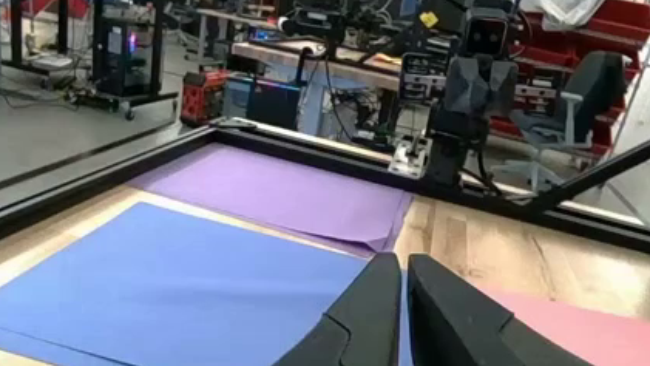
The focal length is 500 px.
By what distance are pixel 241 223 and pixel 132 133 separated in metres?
3.38

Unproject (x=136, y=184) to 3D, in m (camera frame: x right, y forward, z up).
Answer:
(-0.223, 0.610, -0.002)

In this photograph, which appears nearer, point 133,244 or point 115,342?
point 115,342

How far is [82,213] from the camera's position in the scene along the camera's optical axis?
51.6cm

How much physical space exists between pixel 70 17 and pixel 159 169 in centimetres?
441.4

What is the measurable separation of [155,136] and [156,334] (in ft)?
11.44

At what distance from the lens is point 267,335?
0.39m

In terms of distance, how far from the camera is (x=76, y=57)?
4273mm

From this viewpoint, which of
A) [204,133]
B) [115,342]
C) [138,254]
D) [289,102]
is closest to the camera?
[115,342]

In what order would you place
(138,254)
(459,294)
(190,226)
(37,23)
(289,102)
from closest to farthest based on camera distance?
(459,294) → (138,254) → (190,226) → (289,102) → (37,23)

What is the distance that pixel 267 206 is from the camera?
62.3 centimetres

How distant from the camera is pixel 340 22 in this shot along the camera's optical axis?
7.878 ft

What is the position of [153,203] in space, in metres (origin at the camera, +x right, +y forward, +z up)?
(-0.190, 0.569, -0.022)

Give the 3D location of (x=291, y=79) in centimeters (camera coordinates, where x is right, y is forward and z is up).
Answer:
(-17.5, 265.4, 54.3)

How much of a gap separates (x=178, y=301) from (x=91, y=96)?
158.98 inches

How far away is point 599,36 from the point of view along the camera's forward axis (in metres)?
2.65

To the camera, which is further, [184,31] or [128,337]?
[184,31]

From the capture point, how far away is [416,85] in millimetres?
593

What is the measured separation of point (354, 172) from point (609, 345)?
438mm

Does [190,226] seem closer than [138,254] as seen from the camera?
No

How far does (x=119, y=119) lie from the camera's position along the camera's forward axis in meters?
3.93

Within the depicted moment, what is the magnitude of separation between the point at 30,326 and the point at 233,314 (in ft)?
0.46

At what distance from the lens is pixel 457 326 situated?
0.232 ft
